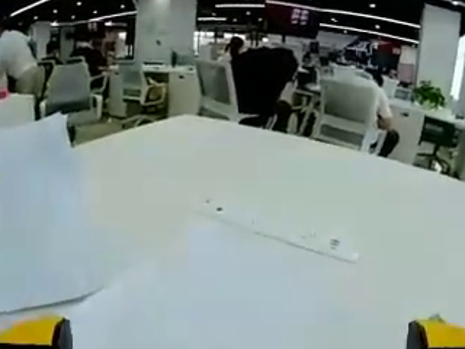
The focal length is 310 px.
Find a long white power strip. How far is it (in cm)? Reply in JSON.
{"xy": [327, 245], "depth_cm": 44.9}
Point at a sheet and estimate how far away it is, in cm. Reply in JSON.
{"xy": [185, 343], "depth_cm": 27.0}
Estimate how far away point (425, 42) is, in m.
4.263
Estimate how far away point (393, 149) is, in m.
2.559
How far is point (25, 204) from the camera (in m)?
0.353
